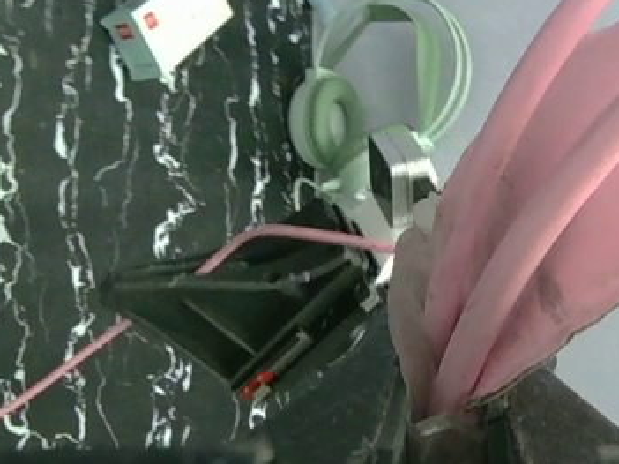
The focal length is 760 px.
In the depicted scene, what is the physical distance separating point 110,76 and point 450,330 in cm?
58.3

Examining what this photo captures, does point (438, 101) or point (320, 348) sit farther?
point (438, 101)

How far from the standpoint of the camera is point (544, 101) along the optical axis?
0.101 m

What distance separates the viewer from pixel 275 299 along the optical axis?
0.405 meters

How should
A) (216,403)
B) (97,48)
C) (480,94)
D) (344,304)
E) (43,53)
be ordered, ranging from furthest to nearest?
(480,94), (216,403), (97,48), (43,53), (344,304)

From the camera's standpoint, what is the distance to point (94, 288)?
628mm

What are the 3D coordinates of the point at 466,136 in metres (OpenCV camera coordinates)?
(0.178, -0.108, 0.847)

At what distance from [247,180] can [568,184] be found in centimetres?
71.0

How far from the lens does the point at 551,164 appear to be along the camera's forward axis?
0.314 ft

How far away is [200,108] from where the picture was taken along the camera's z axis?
728 millimetres

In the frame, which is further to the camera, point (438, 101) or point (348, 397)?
point (438, 101)

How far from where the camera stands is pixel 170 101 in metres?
0.696

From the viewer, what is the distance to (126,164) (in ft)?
2.139

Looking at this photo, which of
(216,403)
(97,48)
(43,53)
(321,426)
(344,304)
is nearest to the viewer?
(321,426)

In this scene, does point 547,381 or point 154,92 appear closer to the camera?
point 547,381

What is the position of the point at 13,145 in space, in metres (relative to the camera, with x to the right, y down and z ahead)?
(-0.198, -0.060, 0.566)

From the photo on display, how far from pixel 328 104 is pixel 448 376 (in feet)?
2.519

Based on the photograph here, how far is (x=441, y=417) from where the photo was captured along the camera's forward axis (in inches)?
3.57

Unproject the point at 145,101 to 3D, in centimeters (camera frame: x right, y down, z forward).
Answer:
(-13.2, -10.9, 66.9)

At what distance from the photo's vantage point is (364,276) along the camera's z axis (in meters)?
0.402

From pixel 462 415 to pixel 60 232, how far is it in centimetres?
54.7

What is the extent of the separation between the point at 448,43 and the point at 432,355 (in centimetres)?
73.4
